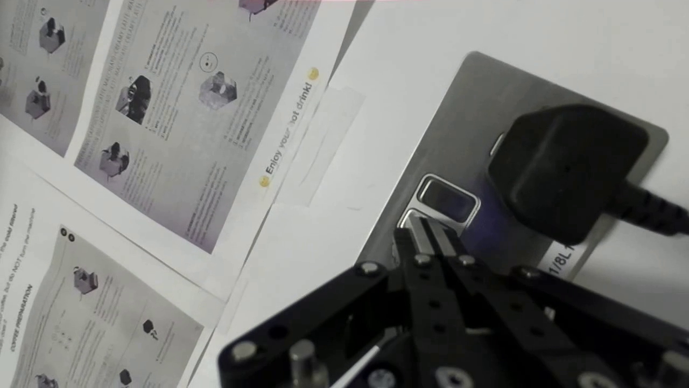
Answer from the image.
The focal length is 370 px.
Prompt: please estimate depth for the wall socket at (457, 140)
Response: roughly 6.8 in

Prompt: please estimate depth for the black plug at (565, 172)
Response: roughly 5.3 in

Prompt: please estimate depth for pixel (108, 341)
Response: roughly 9.7 in

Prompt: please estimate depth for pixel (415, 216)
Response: roughly 6.6 in

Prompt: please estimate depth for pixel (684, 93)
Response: roughly 5.8 in

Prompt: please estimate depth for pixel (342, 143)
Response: roughly 7.4 in

